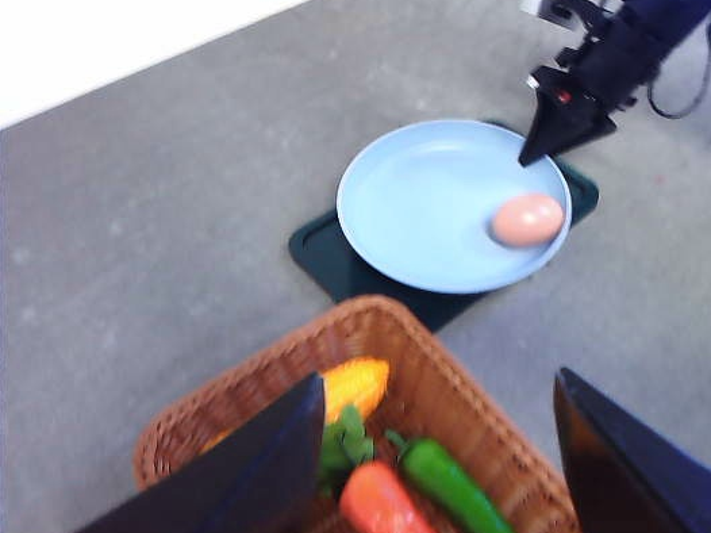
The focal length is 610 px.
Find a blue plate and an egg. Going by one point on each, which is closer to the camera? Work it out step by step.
Blue plate: at (423, 191), depth ≈ 60.6 cm
Egg: at (529, 219), depth ≈ 54.3 cm
Depths: 54.3 < 60.6
Answer: egg
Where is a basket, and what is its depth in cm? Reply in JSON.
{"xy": [435, 401], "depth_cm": 42.4}
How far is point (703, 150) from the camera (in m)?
0.654
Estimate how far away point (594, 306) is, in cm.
52.5
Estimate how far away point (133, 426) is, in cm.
45.7
